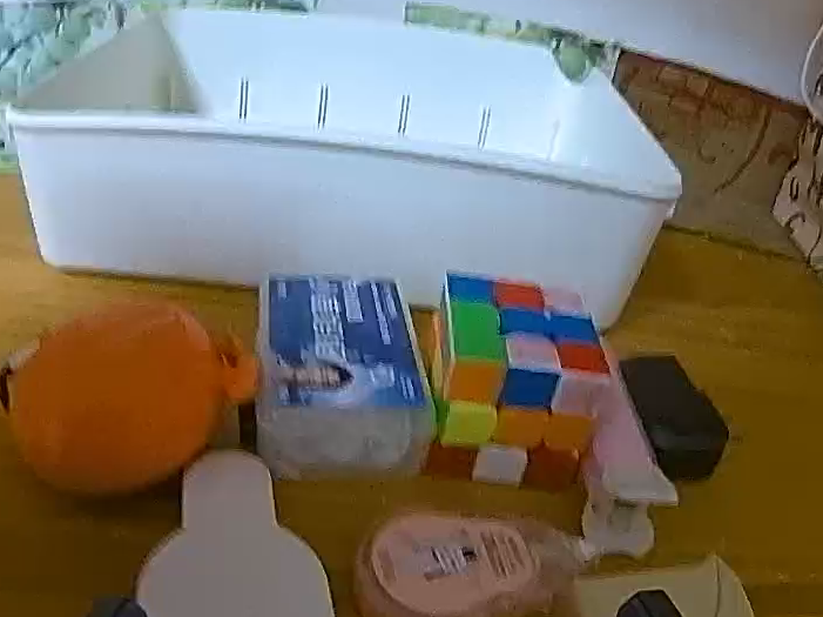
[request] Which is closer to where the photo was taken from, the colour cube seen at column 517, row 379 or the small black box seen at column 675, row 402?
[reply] colour cube
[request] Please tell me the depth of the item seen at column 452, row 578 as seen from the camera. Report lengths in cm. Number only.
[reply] 20.8
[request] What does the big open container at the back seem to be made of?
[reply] It seems to be made of white plastic.
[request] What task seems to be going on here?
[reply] Perhaps putting items into a bin
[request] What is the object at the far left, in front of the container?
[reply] A round orange object
